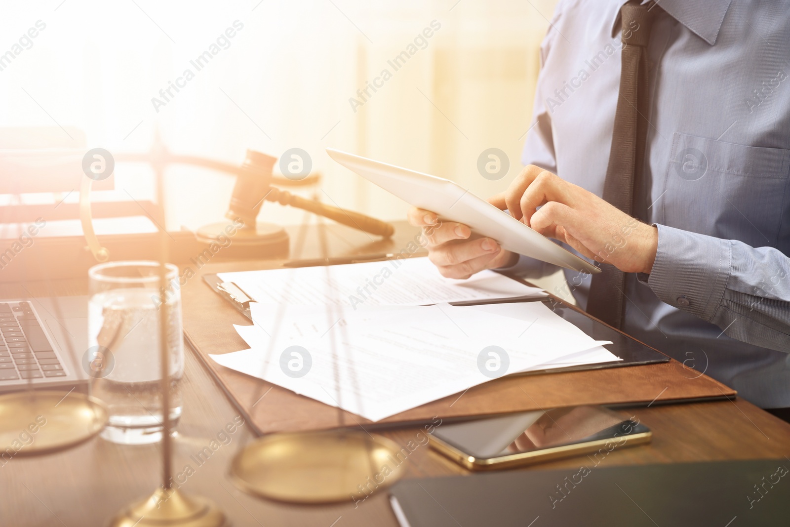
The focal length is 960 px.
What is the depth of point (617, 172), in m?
0.912
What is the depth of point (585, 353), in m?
0.704
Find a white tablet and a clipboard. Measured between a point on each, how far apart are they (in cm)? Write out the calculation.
White tablet: at (461, 210), depth ≈ 77.5 cm
Clipboard: at (560, 308), depth ≈ 83.1 cm
Difference in the image plane ≈ 12.0 cm
Depth difference = 83.1 − 77.5 = 5.6 cm
Total distance = √(difference in the image plane² + depth difference²) = √(12.0² + 5.6²) = 13.2 cm
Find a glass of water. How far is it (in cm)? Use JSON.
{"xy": [133, 347], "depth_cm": 57.1}
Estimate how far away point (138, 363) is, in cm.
57.4
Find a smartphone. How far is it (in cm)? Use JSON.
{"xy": [536, 437], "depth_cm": 57.7}
